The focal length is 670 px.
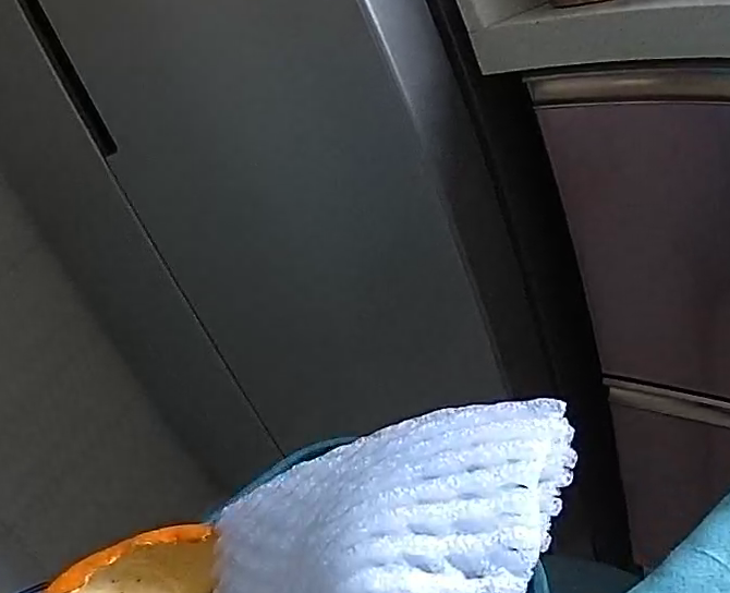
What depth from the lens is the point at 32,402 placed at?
46.57 inches

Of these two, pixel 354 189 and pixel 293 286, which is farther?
pixel 293 286

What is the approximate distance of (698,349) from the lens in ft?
1.804

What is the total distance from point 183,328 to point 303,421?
0.242 meters

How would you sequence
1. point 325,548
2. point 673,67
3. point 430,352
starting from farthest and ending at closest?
point 430,352 > point 673,67 > point 325,548

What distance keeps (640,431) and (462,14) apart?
449 mm

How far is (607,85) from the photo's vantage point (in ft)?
1.565

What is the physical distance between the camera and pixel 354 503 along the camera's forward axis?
12.9 centimetres

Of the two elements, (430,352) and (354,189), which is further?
(430,352)

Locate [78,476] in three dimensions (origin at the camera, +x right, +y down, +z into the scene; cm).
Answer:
(-59.1, 33.9, 125.0)

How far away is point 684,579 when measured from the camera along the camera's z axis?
5.68 inches

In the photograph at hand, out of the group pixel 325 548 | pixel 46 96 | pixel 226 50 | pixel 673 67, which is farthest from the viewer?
pixel 46 96

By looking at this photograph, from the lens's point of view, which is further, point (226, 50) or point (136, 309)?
point (136, 309)

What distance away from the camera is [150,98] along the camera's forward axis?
696 mm

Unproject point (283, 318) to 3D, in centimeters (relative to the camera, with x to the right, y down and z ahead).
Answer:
(-9.7, 2.5, 80.2)

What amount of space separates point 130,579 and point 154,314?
91.9cm

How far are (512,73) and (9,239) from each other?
0.972 meters

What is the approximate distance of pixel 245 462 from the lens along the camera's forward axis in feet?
3.963

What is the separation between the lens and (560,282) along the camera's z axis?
0.640 m

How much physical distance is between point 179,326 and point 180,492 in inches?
22.24

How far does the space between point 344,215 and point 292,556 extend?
1.672ft

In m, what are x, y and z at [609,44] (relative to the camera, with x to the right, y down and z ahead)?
(0.173, -0.198, 0.453)

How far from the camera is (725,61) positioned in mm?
403
